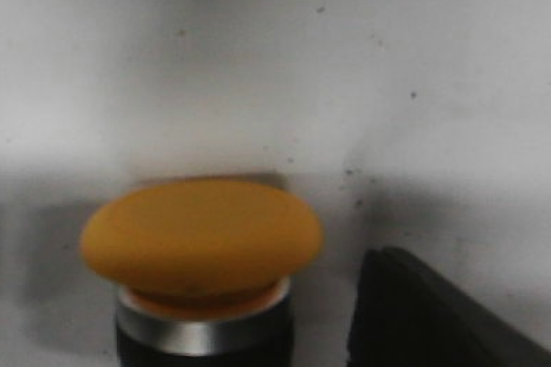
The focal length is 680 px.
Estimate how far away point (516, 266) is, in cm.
12.4
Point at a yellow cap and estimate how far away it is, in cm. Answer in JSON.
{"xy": [202, 238], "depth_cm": 9.6}
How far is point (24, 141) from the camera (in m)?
0.119
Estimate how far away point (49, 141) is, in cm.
11.9
